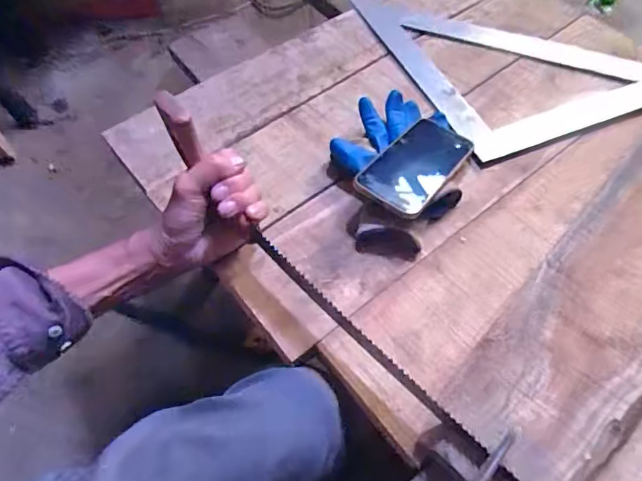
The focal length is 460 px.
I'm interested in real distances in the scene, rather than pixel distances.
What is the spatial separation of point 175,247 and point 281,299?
0.375ft

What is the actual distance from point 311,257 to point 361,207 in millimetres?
85

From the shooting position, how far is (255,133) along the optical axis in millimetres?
572

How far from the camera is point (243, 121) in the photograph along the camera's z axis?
58.3cm

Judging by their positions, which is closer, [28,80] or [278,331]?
[278,331]

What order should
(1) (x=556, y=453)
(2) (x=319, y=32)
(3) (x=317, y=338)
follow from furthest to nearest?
(2) (x=319, y=32) > (3) (x=317, y=338) > (1) (x=556, y=453)

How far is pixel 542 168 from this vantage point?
0.540 meters

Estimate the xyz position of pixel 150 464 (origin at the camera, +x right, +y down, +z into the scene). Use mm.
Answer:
(-143, 187, 384)

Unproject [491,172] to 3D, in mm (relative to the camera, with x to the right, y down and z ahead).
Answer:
(199, -79, 535)

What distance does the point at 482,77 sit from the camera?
24.60 inches

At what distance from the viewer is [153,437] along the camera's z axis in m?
0.410

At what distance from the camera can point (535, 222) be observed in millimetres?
503

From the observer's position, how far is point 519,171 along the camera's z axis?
0.538 meters

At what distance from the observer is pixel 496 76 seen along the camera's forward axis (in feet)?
2.045

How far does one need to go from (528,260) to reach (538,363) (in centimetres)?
12.6

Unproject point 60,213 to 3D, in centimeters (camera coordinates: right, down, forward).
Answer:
(-72.4, -7.4, 127.5)

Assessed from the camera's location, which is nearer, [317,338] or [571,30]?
[317,338]

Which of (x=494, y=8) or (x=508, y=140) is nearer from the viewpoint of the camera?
(x=508, y=140)

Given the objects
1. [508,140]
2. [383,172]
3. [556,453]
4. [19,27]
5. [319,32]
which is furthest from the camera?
[19,27]

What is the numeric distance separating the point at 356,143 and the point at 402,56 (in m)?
0.205

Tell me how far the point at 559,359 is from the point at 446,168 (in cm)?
22.1

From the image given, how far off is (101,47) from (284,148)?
100.7cm

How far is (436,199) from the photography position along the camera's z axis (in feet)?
1.587
